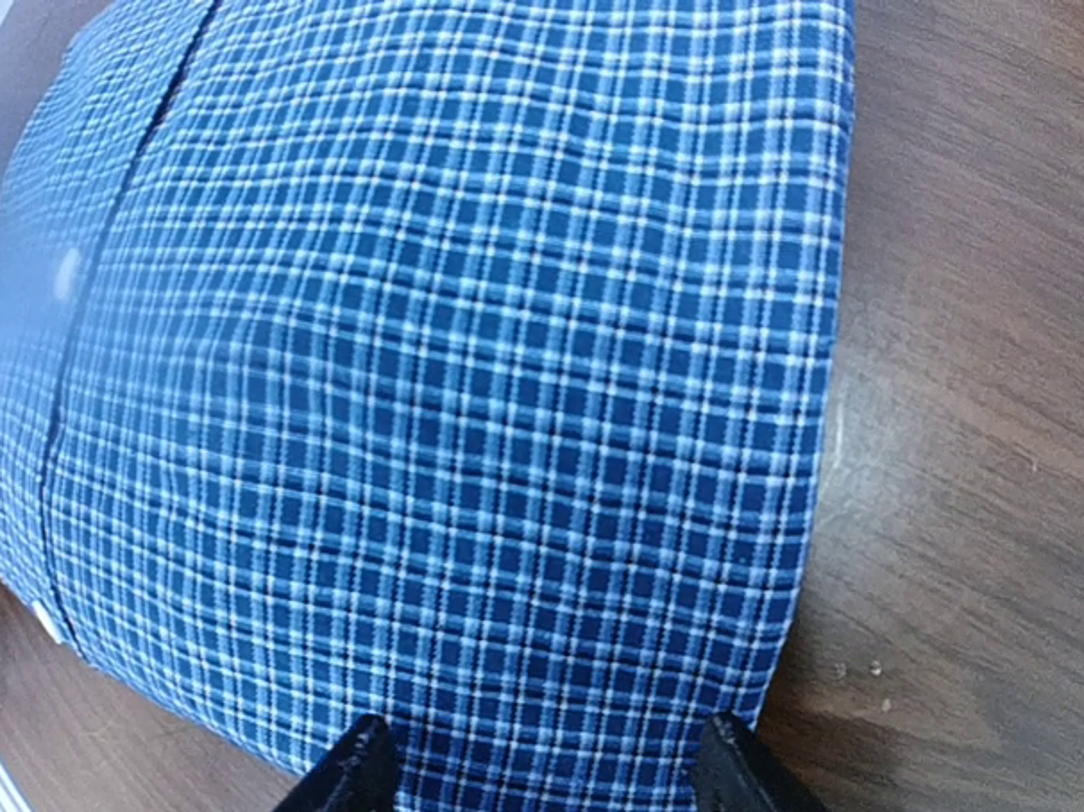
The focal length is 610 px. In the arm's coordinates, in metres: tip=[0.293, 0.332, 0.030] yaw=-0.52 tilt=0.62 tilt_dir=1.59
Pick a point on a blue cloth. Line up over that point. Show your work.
Blue cloth: pixel (394, 344)
Going straight down, the gripper lands at: (546, 750)
Gap right in the picture ≈ -0.021 m
Gap up in the picture ≈ 0.069 m
Picture right, in the arm's axes = (cos(yaw), sin(yaw)) = (cos(-0.52), sin(-0.52)) = (0.868, -0.497)
Picture up, in the arm's axes = (-sin(yaw), cos(yaw)) = (0.497, 0.868)
Move = gap right × picture right + gap up × picture up = -0.021 × (0.868, -0.497) + 0.069 × (0.497, 0.868) = (0.016, 0.070) m
Target = tip + move = (0.293, 0.332) + (0.016, 0.070) = (0.309, 0.402) m
Length of the move = √(0.016² + 0.070²) = 0.072 m
Lined up to begin with (within 0.02 m)? 0.072 ≥ 0.02, so no
